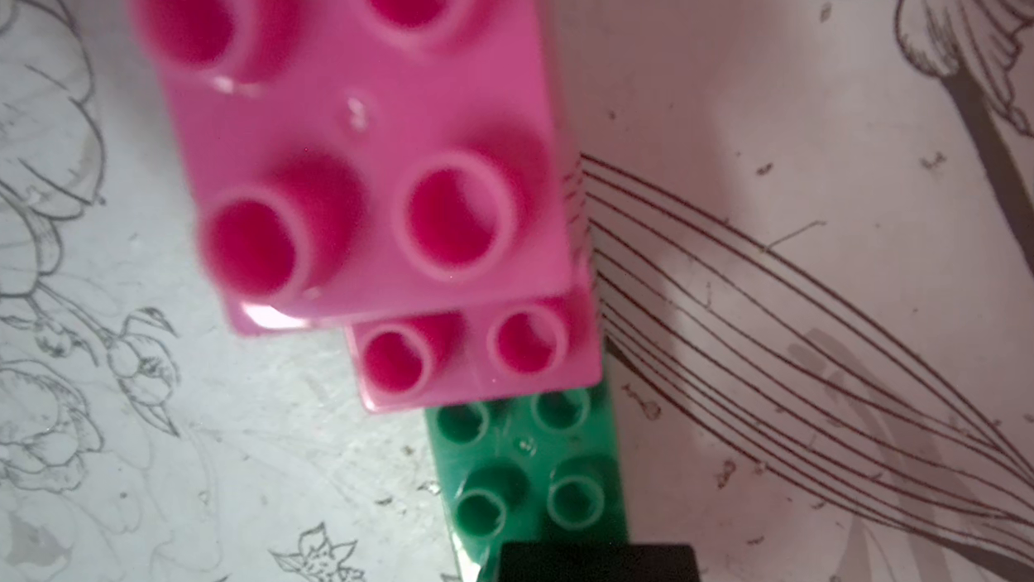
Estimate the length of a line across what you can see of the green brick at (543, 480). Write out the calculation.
Actual size ≈ 3.1 cm
Edges: (443, 496), (619, 469)
Size in the image = √((619 − 443)² + (496 − 469)²) = 178 px
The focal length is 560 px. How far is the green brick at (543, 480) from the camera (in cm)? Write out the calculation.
Distance = focal length × actual size / size in the image = 560 × 3.1 / 178 = 9.8 cm
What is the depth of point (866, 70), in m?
0.099
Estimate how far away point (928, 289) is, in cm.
10.7
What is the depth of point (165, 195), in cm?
10.5
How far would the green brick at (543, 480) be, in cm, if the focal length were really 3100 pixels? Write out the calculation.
Distance = focal length × actual size / size in the image = 3100 × 3.1 / 178 = 54.0 cm
